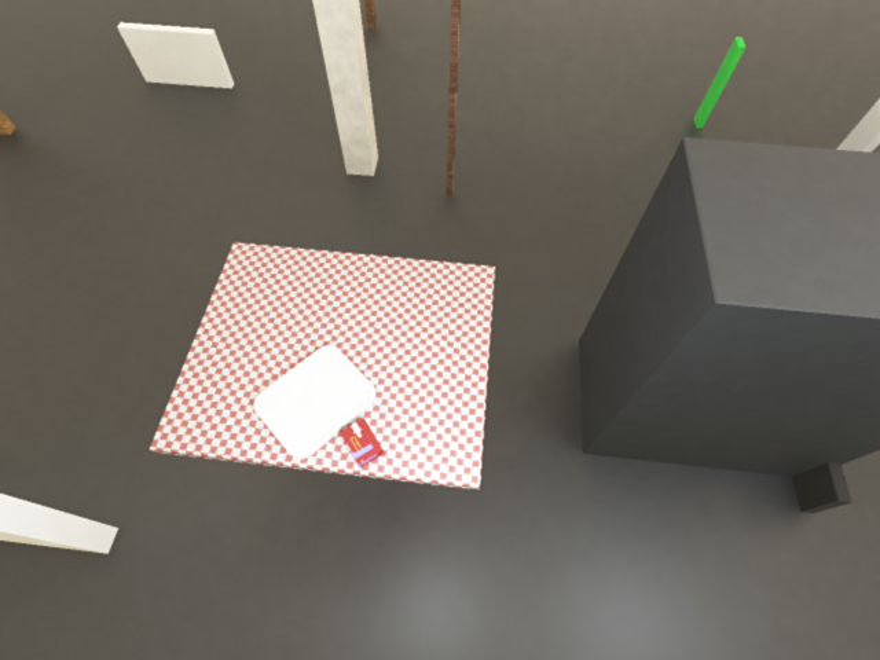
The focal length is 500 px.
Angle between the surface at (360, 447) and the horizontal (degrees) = 0
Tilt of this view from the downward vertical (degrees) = 30
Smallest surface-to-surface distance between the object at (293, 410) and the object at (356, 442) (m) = 0.015
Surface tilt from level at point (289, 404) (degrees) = 0
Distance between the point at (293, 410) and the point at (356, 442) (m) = 0.183
